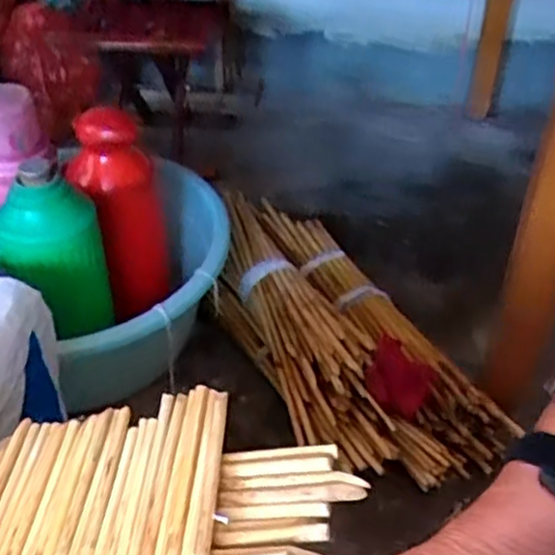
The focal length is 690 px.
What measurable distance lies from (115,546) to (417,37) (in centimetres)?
121.4

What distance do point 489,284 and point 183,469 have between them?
0.78 meters

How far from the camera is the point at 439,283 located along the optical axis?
3.562 ft

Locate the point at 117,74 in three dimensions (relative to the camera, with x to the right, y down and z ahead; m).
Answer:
(-0.329, -0.416, 1.419)

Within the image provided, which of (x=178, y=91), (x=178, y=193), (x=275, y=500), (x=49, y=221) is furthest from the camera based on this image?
(x=178, y=91)

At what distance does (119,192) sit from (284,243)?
309 millimetres

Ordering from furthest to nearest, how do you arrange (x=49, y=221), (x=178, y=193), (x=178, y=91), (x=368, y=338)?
1. (x=178, y=91)
2. (x=178, y=193)
3. (x=368, y=338)
4. (x=49, y=221)

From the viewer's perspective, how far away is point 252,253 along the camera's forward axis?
1.07m

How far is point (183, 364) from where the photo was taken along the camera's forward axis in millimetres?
1015

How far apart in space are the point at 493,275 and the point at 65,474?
31.41 inches

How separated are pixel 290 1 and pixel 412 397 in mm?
898

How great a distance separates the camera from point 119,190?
91.5 centimetres

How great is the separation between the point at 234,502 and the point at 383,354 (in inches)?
18.22

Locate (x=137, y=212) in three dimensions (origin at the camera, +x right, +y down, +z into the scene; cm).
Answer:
(-19.2, -8.9, 94.7)

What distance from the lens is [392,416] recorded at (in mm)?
852

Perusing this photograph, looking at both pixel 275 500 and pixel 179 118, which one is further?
pixel 179 118

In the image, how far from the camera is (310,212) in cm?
128.1

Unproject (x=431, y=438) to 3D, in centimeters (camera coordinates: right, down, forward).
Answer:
(18.8, 19.8, 85.2)

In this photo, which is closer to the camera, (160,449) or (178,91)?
(160,449)

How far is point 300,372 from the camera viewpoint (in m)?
0.88

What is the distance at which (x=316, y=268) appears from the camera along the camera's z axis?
105.8 centimetres

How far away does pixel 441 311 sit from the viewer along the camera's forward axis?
3.637 feet

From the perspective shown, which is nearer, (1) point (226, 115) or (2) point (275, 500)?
(2) point (275, 500)
